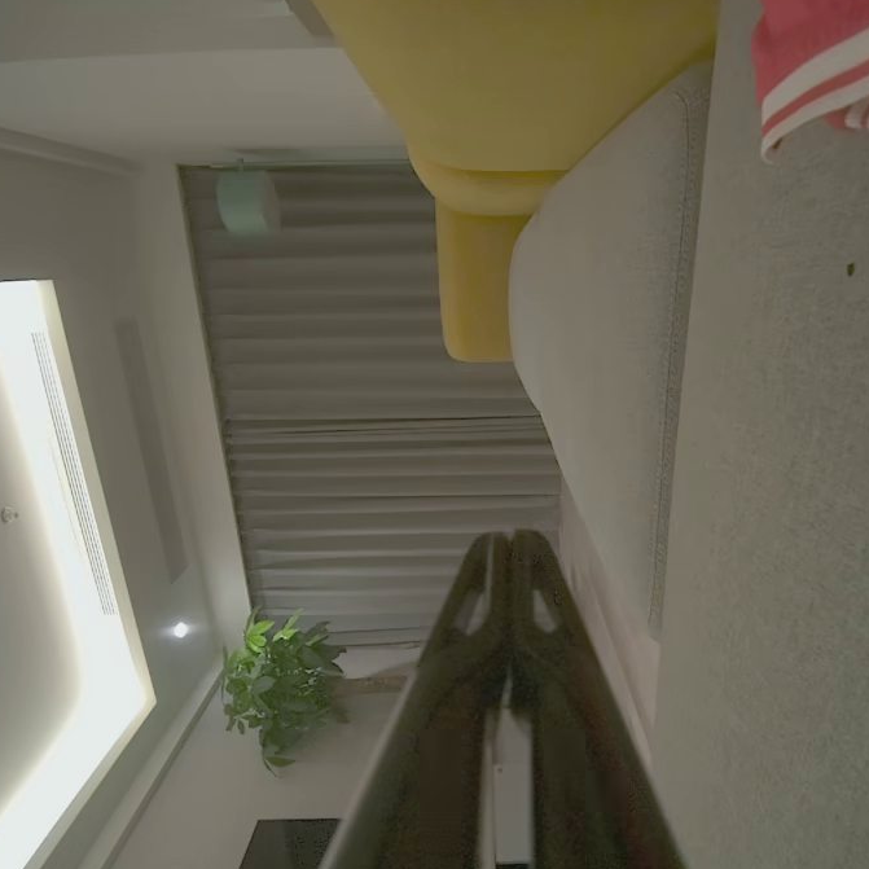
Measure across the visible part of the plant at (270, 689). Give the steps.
Real size ≈ 71.7 cm
Opposite edges: (228, 722), (329, 644)
Size in the image = √((329 − 228)² + (722 − 644)²) = 128 px
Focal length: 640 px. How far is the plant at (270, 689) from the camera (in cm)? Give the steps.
Distance = focal length × real size ÷ size in the image = 640 × 71.7 ÷ 128 = 358.5 cm
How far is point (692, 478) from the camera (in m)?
0.362
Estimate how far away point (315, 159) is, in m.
3.268
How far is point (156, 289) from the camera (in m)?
3.463
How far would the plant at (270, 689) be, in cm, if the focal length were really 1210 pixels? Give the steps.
Distance = focal length × real size ÷ size in the image = 1210 × 71.7 ÷ 128 = 677.8 cm
